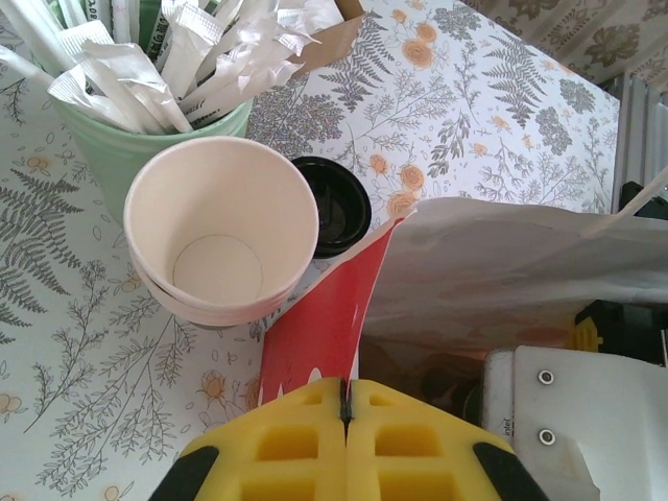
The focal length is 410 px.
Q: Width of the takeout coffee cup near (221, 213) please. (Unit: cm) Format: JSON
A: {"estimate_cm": 8.7}
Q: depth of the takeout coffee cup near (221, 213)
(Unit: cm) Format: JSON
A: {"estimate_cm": 26.7}
